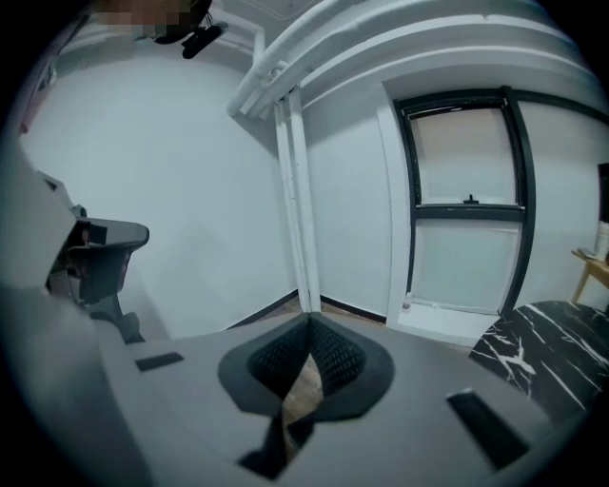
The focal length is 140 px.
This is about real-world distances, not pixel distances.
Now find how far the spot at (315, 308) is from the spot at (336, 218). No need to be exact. 818 millimetres.
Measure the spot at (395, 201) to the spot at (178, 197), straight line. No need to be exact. 1469 millimetres.
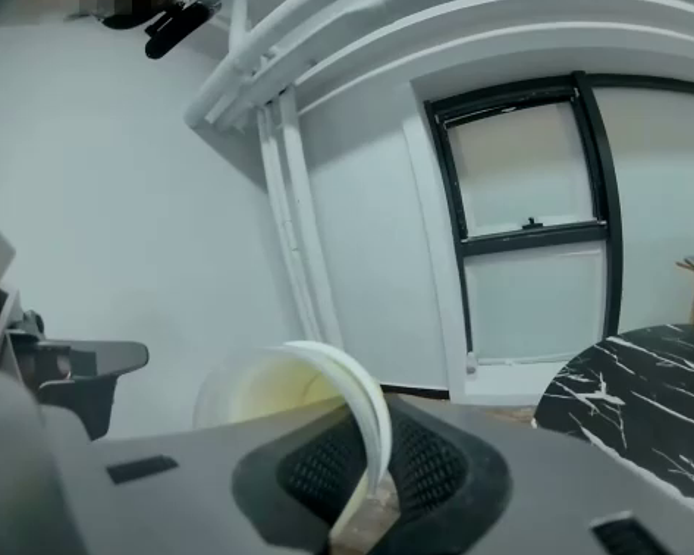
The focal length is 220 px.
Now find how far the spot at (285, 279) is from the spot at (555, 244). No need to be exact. 1734 millimetres.
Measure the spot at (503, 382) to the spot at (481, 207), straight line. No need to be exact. 1054 millimetres.
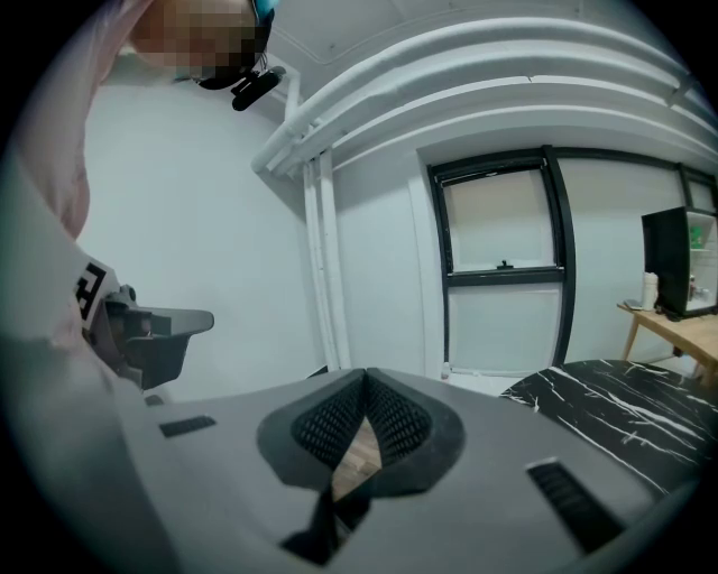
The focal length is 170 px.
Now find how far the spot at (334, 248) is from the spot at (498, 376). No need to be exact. 1633 millimetres.
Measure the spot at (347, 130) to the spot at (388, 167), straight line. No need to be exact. 372 millimetres.
